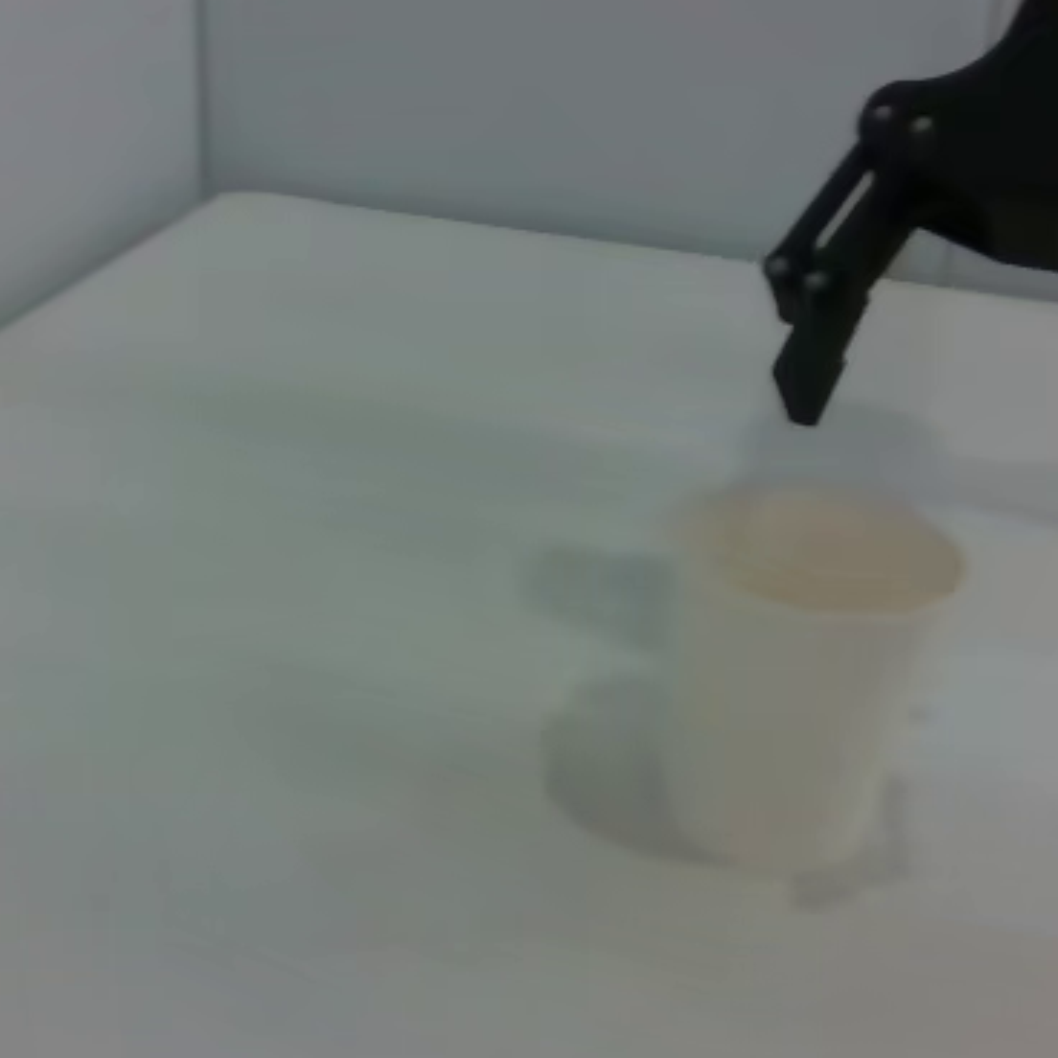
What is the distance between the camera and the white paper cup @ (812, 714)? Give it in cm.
41.1
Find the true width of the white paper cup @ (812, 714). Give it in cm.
5.7
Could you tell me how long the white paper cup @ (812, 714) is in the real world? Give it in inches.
3.8
